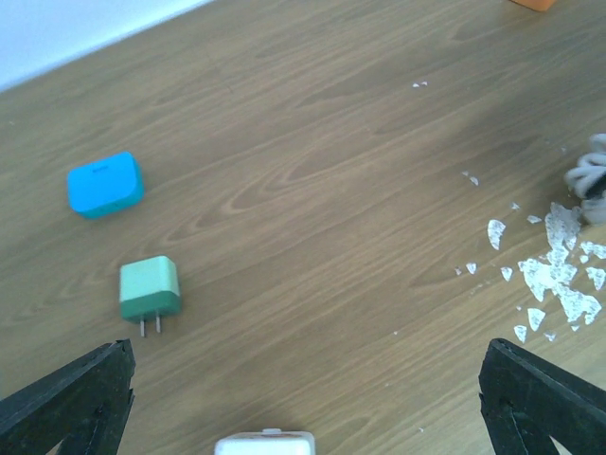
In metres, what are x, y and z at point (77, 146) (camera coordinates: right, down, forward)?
(-0.239, -0.091, 0.392)

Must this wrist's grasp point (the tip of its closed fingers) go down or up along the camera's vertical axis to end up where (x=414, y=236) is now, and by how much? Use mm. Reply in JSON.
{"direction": "up", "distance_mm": 30}

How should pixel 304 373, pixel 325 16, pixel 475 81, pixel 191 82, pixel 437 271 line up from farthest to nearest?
pixel 325 16 → pixel 191 82 → pixel 475 81 → pixel 437 271 → pixel 304 373

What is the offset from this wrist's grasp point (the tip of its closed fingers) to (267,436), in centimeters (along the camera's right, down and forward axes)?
(-2.2, 9.3, 13.4)

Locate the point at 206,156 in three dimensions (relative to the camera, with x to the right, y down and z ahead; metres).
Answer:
(-0.094, -0.074, 0.370)

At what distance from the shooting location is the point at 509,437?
8.3 cm

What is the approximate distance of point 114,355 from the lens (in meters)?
0.083

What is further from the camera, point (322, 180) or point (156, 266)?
point (322, 180)

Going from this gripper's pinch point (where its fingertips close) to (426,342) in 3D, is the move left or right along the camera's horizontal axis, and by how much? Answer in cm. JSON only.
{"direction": "right", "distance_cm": 9.4}

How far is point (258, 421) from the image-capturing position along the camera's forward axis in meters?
0.268

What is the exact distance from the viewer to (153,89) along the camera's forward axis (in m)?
0.417

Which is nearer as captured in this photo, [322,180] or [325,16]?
[322,180]

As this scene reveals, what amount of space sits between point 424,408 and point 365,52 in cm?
35.7

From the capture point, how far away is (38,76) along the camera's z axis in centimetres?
44.3

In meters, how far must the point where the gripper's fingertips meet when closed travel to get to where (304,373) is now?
0.197

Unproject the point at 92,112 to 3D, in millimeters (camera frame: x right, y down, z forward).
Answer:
(-233, -133, 411)

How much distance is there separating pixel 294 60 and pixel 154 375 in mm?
347

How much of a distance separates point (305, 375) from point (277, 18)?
40.6 cm

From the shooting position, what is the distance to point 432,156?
34.8 cm

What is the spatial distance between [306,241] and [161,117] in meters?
0.216

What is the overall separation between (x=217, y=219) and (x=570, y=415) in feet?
1.000

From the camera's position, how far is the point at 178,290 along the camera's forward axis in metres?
0.306

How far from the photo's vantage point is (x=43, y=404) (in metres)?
0.061

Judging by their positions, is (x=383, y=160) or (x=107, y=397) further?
(x=383, y=160)

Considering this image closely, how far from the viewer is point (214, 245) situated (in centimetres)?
32.9

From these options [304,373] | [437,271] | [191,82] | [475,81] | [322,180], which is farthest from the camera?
[191,82]

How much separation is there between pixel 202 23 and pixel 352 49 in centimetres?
19.3
